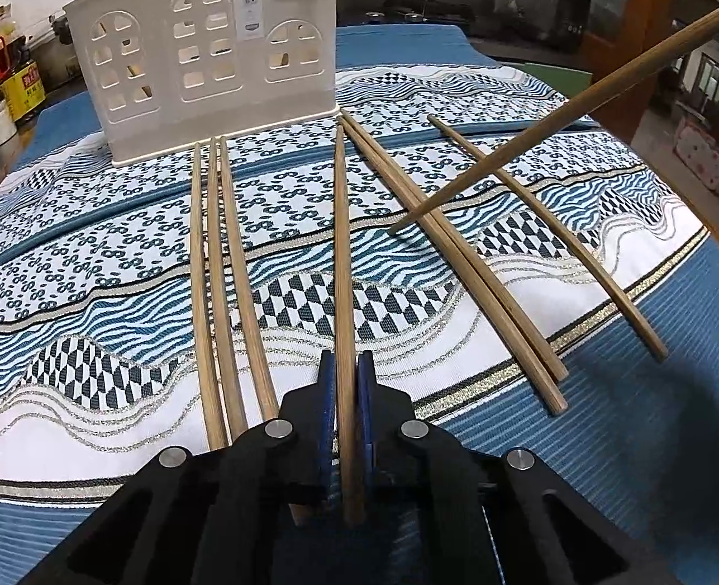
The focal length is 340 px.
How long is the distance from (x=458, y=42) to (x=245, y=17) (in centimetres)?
40.7

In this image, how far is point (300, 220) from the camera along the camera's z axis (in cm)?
17.9

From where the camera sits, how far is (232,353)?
0.13m

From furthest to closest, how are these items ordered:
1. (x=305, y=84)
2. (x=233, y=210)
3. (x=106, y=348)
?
(x=305, y=84)
(x=233, y=210)
(x=106, y=348)

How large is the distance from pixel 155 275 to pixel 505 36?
3.438ft

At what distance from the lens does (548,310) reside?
0.496ft

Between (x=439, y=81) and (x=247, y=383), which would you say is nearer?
(x=247, y=383)

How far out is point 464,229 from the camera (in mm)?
181

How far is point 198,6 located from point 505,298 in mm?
244

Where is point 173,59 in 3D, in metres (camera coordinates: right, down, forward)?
(-0.122, -0.151, 0.163)

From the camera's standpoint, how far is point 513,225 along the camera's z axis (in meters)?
0.18

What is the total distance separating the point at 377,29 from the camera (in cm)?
40.6

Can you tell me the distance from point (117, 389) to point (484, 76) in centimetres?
45.1

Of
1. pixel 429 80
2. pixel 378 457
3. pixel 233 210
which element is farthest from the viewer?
pixel 429 80

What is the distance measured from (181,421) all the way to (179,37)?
221 millimetres

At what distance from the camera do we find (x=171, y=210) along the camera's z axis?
0.18 m

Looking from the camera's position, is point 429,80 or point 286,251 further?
point 429,80

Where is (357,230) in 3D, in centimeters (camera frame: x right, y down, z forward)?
(-0.1, -3.2, 17.4)

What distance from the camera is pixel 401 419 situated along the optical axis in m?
0.09

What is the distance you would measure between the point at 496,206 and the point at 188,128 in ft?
0.72

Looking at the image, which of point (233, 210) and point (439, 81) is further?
point (439, 81)

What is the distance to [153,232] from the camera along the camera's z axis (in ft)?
0.56

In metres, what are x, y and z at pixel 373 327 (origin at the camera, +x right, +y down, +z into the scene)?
(0.006, 0.015, 0.144)
